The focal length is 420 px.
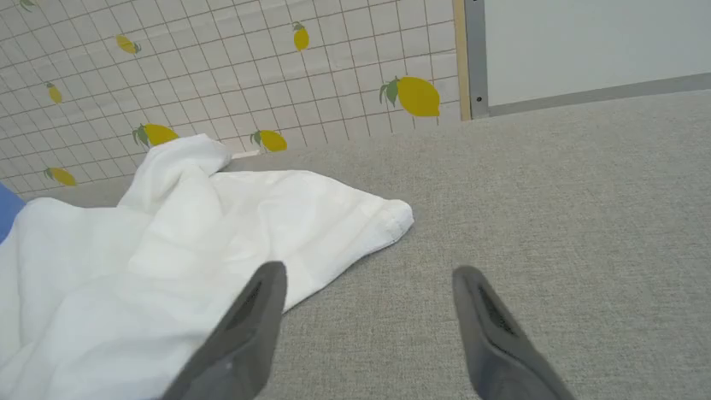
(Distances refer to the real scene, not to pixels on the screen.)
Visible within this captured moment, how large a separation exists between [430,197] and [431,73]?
0.624 m

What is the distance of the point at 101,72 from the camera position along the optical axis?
3.048ft

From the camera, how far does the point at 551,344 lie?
0.180 metres

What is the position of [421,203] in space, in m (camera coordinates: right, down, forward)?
(0.045, 0.003, 0.287)

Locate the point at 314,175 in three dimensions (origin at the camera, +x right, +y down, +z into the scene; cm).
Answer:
(-3.0, -1.8, 31.6)

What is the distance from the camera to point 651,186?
10.08 inches

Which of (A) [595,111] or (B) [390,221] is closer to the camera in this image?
(B) [390,221]

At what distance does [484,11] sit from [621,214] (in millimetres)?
843

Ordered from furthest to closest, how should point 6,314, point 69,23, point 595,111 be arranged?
point 69,23
point 595,111
point 6,314

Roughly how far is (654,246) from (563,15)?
89.3cm

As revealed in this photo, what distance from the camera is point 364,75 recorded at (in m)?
0.873

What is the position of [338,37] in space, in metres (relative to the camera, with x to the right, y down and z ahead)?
(-0.031, -0.310, 0.836)

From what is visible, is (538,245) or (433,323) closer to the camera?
(433,323)

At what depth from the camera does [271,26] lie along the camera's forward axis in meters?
0.839

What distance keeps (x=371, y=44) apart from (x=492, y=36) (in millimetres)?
325

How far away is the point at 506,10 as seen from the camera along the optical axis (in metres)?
0.953

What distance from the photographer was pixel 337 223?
0.270m

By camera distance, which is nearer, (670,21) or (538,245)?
(538,245)

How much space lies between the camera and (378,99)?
0.897 meters

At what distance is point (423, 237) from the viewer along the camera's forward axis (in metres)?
0.256

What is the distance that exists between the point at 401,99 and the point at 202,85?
423mm

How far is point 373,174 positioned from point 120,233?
0.622ft

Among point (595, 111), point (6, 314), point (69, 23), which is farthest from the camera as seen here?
point (69, 23)
